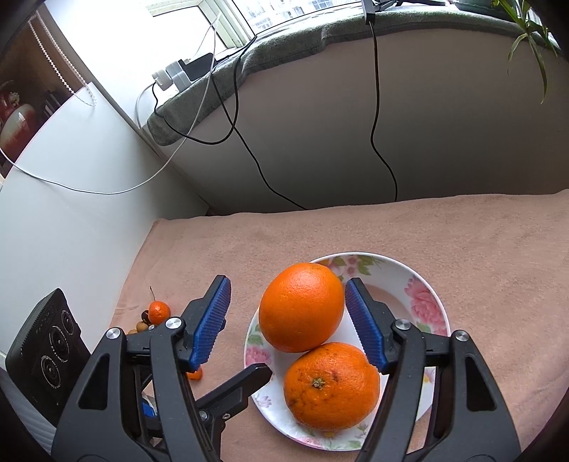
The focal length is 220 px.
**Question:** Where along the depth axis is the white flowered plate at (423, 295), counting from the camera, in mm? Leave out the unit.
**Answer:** 142

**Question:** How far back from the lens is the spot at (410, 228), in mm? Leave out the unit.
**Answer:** 207

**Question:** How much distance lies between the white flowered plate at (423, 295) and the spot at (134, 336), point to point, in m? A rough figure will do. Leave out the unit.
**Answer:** 0.19

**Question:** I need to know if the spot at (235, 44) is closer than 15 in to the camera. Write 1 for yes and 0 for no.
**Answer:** 0

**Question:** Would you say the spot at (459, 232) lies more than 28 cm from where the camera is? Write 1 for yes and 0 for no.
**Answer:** 0

